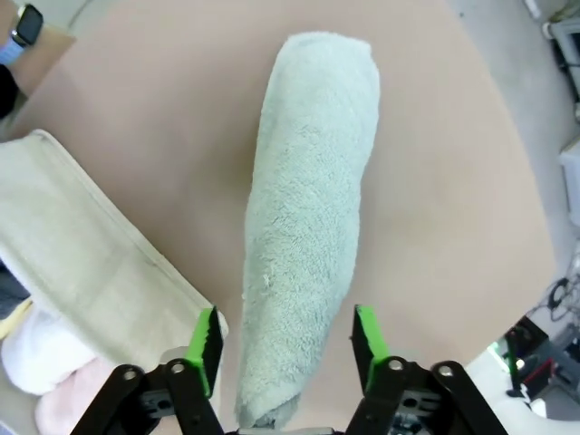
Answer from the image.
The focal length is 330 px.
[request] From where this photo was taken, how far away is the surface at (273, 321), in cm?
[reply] The depth is 11.9 cm.
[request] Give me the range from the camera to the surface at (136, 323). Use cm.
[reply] Its depth is about 19.6 cm.
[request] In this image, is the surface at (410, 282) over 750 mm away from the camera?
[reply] no
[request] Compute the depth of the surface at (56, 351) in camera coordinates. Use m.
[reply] 0.220 m from the camera.
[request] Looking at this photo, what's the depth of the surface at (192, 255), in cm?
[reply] The depth is 29.1 cm.
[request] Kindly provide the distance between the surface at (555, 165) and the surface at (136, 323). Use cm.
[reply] Roughly 193.1 cm in a straight line.
